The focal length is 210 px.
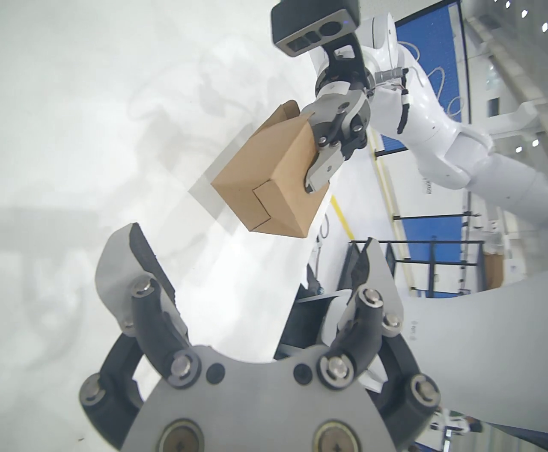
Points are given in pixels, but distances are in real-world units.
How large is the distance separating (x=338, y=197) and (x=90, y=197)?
2109 mm

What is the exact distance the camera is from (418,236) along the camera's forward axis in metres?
3.431

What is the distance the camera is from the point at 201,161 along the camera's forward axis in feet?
0.877

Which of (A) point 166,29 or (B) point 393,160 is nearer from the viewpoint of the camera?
(A) point 166,29

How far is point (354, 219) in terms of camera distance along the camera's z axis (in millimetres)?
2343

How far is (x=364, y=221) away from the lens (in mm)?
2557

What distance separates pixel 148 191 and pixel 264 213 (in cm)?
12.8

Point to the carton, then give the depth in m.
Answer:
(265, 188), 0.167 m

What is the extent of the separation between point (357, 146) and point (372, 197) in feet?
9.981

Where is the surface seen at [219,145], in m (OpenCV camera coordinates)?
(-0.060, -0.119, 0.290)

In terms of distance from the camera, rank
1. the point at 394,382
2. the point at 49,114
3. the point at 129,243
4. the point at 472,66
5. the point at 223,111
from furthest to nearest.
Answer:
the point at 472,66, the point at 223,111, the point at 49,114, the point at 129,243, the point at 394,382

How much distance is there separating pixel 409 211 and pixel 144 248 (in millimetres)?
4113

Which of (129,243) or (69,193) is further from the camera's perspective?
(69,193)

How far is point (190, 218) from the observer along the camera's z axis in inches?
10.02

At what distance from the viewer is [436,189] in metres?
2.934

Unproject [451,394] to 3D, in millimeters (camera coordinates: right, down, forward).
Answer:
(322, 280, 311)

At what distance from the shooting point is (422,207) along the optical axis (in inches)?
125.12

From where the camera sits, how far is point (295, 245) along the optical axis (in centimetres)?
44.5
